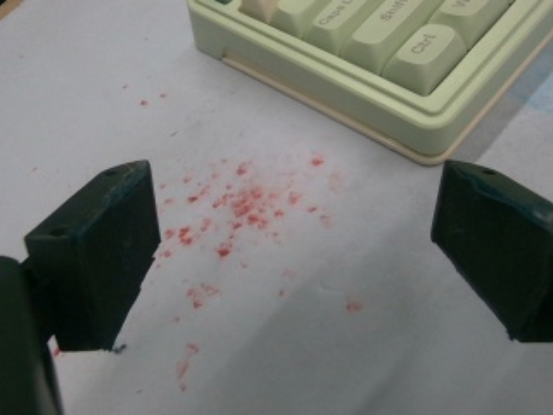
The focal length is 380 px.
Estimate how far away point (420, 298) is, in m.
0.113
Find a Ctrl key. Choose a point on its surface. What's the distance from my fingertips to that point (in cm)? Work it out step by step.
Where the fingertips would meet: pixel (293, 191), depth ≈ 10.8 cm
Ctrl key: pixel (432, 51), depth ≈ 11.8 cm
Ahead = object depth − fingertip depth = 11.8 − 10.8 = 1.0 cm
Right of the fingertips ≈ 4.5 cm
Down from the fingertips ≈ -4.5 cm
Distance = √(ahead² + right² + down²) = √(1.0² + 4.5² + (-4.5)²) = 6.4 cm
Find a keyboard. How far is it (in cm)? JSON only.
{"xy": [401, 64], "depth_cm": 12.1}
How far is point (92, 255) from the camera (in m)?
0.072
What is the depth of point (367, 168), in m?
0.140
